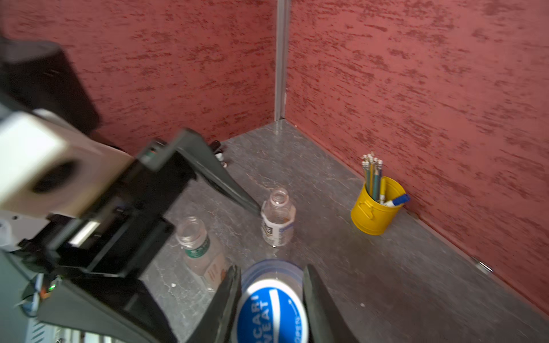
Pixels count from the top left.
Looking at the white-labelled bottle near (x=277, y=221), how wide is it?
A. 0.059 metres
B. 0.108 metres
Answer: A
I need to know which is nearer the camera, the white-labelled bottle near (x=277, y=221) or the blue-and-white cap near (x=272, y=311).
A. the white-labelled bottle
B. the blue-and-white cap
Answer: B
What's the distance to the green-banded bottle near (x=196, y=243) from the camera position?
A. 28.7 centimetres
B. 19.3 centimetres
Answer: A
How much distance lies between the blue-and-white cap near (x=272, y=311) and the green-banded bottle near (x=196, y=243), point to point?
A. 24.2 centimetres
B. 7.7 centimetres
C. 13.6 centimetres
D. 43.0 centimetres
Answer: A
